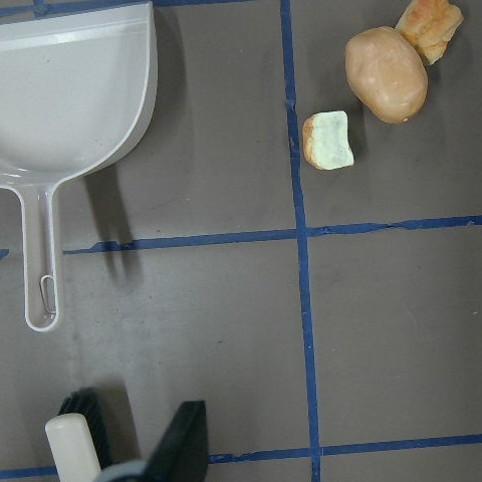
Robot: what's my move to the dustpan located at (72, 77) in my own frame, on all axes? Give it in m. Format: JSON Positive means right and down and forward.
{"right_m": -0.248, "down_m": -0.185, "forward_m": 0.322}

